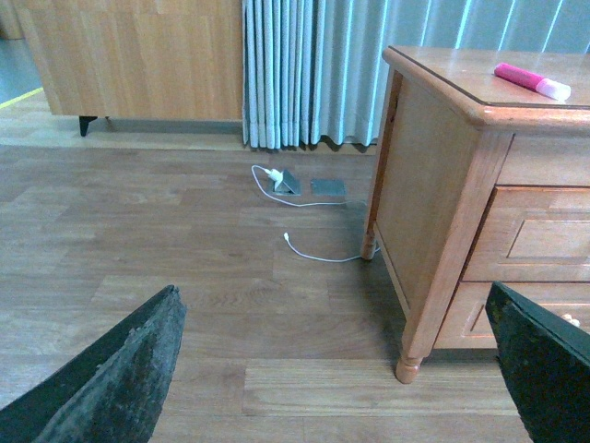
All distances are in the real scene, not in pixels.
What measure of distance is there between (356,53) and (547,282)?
1.176 metres

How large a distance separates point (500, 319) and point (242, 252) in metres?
0.934

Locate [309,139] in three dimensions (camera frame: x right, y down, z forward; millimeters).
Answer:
(64, -385, 1631)

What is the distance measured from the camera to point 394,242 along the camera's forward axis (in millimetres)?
739

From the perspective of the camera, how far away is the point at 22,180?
1302 millimetres

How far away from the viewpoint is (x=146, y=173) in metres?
1.379

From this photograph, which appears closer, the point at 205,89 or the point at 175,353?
the point at 175,353

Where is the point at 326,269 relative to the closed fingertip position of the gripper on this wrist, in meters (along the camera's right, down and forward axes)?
(0.073, 0.091, 0.858)

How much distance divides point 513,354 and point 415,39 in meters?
1.513

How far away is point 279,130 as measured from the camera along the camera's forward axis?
61.38 inches

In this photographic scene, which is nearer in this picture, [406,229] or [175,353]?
[175,353]

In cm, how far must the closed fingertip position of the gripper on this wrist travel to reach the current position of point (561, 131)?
40.5

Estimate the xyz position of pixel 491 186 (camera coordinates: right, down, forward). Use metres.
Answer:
(0.230, -0.047, 0.427)

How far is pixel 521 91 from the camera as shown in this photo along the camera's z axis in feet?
1.369

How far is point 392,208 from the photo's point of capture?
75.4cm

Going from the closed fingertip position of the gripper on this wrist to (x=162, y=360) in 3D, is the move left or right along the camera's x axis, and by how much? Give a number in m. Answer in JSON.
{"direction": "left", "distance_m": 0.042}

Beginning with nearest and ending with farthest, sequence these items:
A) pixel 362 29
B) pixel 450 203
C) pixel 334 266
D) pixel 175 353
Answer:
pixel 175 353 → pixel 450 203 → pixel 334 266 → pixel 362 29

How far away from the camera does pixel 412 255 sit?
0.619 metres

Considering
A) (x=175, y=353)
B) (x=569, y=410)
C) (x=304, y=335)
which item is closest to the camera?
(x=569, y=410)

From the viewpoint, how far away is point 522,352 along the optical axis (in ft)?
0.275

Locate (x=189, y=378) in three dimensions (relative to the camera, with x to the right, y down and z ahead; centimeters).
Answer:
(-19.4, 28.0, 67.5)

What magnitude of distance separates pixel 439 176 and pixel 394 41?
3.614 feet

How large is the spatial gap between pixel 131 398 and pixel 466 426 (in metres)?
0.696

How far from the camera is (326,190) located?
1.333 m

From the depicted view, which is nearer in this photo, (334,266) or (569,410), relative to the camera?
(569,410)

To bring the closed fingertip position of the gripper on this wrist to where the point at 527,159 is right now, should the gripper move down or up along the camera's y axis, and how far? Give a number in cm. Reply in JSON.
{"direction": "up", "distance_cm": 9.4}

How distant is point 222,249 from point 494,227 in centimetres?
71.1
